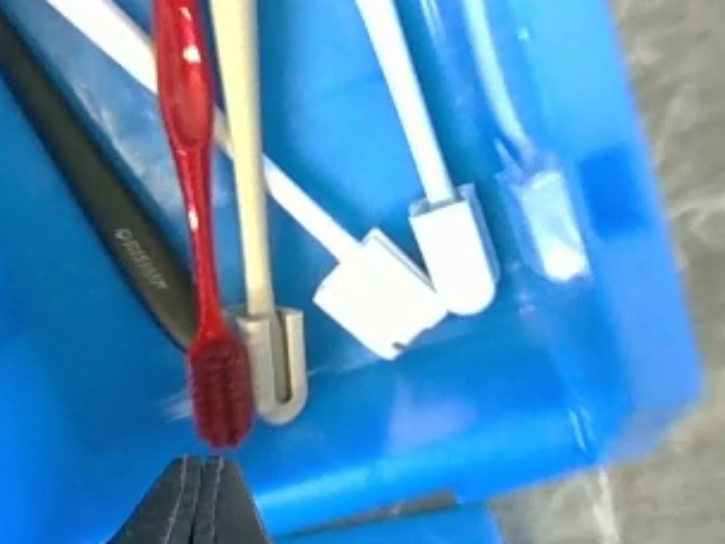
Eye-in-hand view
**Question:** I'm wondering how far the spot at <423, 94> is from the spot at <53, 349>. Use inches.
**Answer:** 4.7in.

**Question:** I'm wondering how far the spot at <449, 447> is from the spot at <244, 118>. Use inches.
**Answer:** 3.5in.

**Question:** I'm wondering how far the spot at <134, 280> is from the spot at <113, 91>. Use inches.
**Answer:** 1.9in.

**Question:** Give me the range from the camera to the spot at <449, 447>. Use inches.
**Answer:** 7.9in.

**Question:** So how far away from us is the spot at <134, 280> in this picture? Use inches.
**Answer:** 9.5in.

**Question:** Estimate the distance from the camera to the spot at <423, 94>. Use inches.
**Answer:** 9.3in.

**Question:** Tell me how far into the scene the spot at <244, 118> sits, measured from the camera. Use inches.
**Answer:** 8.7in.

